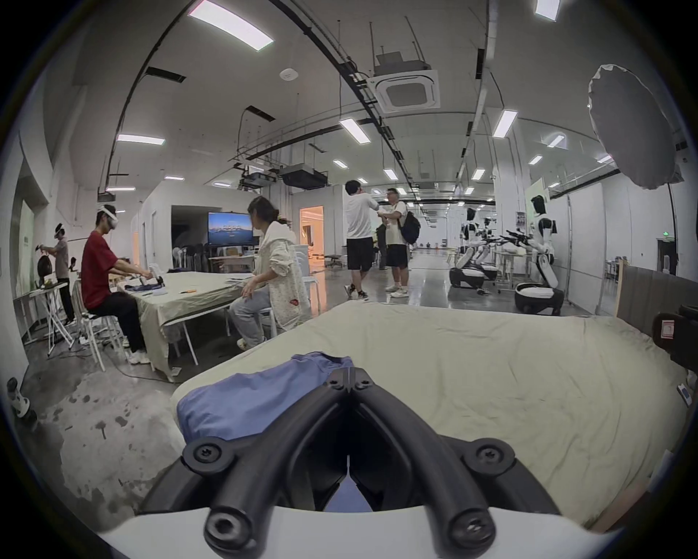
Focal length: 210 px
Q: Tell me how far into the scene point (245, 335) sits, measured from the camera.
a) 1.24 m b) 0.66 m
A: a)
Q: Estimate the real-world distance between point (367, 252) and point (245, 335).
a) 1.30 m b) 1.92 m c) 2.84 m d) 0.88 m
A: b)
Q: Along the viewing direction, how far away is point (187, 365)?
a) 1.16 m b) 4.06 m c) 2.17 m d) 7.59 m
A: a)
